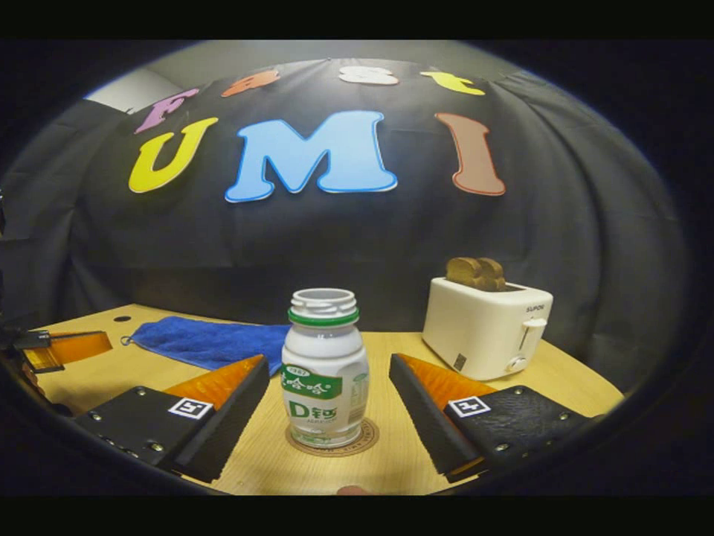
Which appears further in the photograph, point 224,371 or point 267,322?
point 267,322

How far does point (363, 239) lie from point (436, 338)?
24.2 cm

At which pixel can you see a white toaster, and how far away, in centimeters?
(485, 324), 23.3 centimeters

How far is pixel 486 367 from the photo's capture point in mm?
233

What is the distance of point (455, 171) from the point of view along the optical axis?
0.393 meters

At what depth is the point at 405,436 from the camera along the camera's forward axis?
0.511ft

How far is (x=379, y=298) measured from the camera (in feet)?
1.462

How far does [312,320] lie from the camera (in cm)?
12.5

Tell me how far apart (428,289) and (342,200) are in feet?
0.843

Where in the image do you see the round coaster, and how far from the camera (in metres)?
(360, 444), 0.144 metres

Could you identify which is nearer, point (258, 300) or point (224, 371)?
point (224, 371)

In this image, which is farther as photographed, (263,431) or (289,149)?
(289,149)

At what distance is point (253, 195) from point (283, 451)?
486mm

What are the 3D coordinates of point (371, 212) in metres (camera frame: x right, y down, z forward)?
(0.030, -0.119, 0.415)

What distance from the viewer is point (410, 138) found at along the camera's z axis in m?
0.382

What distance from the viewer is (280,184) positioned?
406mm

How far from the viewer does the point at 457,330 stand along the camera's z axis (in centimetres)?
28.7

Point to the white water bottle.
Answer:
[324,372]

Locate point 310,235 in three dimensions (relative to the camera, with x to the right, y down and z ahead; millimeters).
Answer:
(-87, -71, 423)

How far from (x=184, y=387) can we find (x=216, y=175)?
514mm
